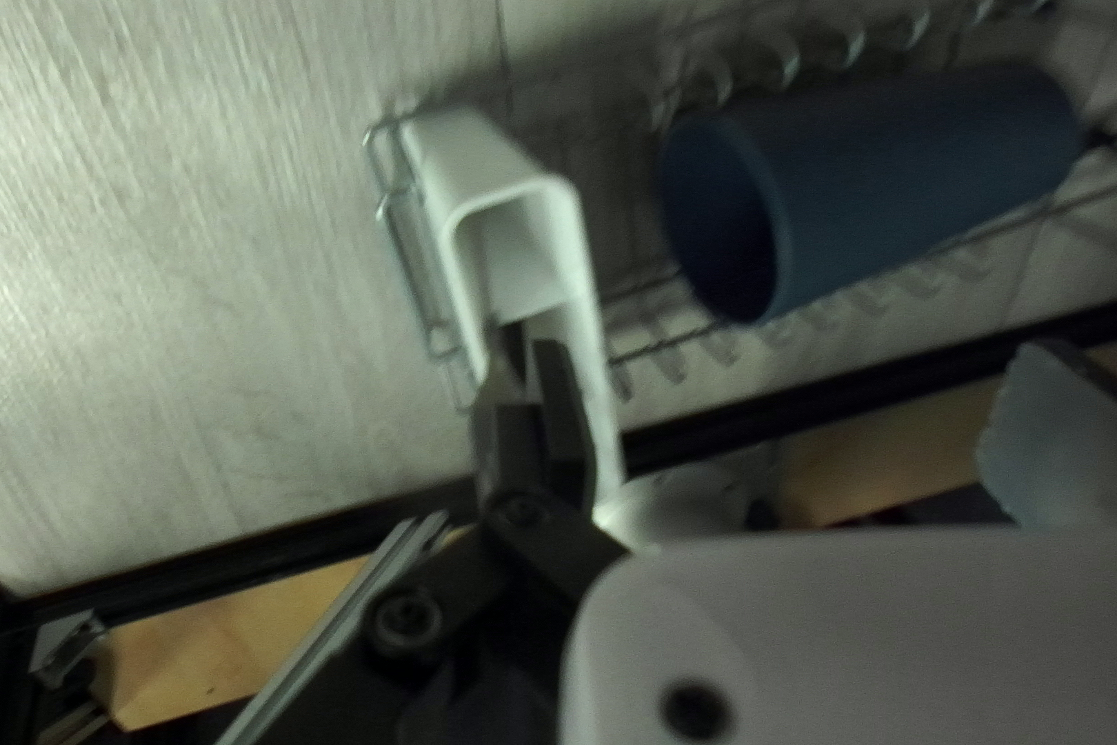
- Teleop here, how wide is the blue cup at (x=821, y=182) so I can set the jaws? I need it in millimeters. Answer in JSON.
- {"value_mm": 73}
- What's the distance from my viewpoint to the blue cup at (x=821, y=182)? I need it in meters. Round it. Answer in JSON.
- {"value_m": 0.26}
